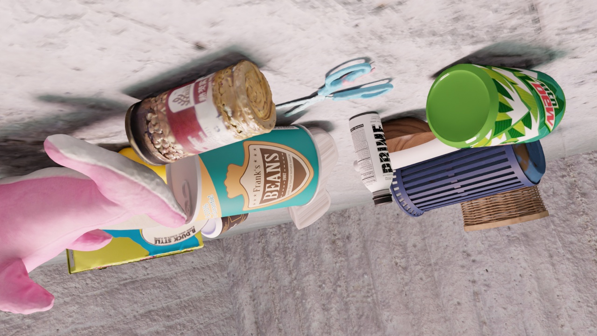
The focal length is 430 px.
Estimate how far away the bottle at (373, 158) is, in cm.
54.5
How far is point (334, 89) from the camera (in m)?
0.42
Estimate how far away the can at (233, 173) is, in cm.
47.7
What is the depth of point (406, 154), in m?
0.70
